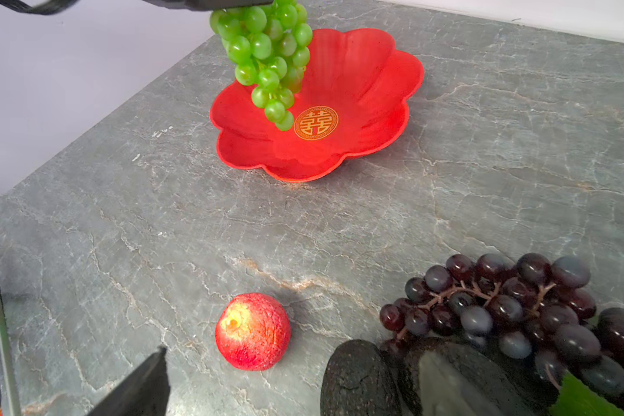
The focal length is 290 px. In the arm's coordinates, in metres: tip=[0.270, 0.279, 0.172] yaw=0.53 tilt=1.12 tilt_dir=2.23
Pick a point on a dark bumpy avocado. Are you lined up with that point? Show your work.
Dark bumpy avocado: pixel (359, 397)
Going straight down, the gripper lands at: (335, 399)
Error right in the picture ≈ 0.015 m
Error up in the picture ≈ -0.001 m
Picture right, in the arm's axes = (cos(yaw), sin(yaw)) = (cos(0.53), sin(0.53)) = (0.863, 0.506)
Picture up, in the arm's axes = (-sin(yaw), cos(yaw)) = (-0.506, 0.863)
Move = error right * picture right + error up * picture up = 0.015 * (0.863, 0.506) + (-0.001) * (-0.506, 0.863) = (0.013, 0.007) m
Target = tip + move = (0.270, 0.279) + (0.013, 0.007) = (0.283, 0.286) m
Length of the move = sqrt(0.013^2 + 0.007^2) = 0.015 m
Lined up (within 0.02 m)? 0.015 < 0.02, so yes
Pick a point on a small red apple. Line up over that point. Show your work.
Small red apple: pixel (252, 327)
Going straight down, the gripper lands at: (335, 399)
Error right in the picture ≈ -0.058 m
Error up in the picture ≈ 0.043 m
Picture right, in the arm's axes = (cos(yaw), sin(yaw)) = (cos(0.53), sin(0.53)) = (0.863, 0.506)
Picture up, in the arm's axes = (-sin(yaw), cos(yaw)) = (-0.506, 0.863)
Move = error right * picture right + error up * picture up = -0.058 * (0.863, 0.506) + 0.043 * (-0.506, 0.863) = (-0.072, 0.008) m
Target = tip + move = (0.270, 0.279) + (-0.072, 0.008) = (0.198, 0.287) m
Length of the move = sqrt((-0.072)^2 + 0.008^2) = 0.072 m
Lined up before moving (within 0.02 m)? 0.072 >= 0.02, so no
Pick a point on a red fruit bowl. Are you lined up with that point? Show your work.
Red fruit bowl: pixel (350, 111)
Going straight down, the gripper lands at: (335, 399)
Error right in the picture ≈ 0.043 m
Error up in the picture ≈ 0.301 m
Picture right, in the arm's axes = (cos(yaw), sin(yaw)) = (cos(0.53), sin(0.53)) = (0.863, 0.506)
Picture up, in the arm's axes = (-sin(yaw), cos(yaw)) = (-0.506, 0.863)
Move = error right * picture right + error up * picture up = 0.043 * (0.863, 0.506) + 0.301 * (-0.506, 0.863) = (-0.115, 0.282) m
Target = tip + move = (0.270, 0.279) + (-0.115, 0.282) = (0.155, 0.561) m
Length of the move = sqrt((-0.115)^2 + 0.282^2) = 0.305 m
Lined up (within 0.02 m)? 0.305 >= 0.02, so no
